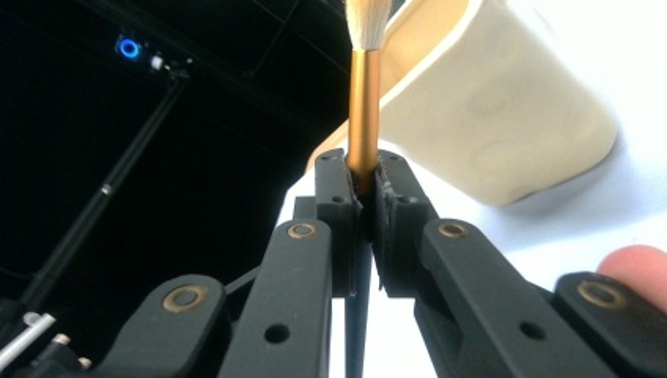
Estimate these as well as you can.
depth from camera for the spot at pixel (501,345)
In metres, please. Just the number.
0.046
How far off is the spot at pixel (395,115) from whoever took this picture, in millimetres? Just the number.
164
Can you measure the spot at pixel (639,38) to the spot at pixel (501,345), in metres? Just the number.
0.233
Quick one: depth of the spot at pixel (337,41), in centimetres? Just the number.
137.4
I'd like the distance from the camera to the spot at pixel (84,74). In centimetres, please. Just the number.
118.2
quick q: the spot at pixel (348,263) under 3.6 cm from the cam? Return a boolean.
False
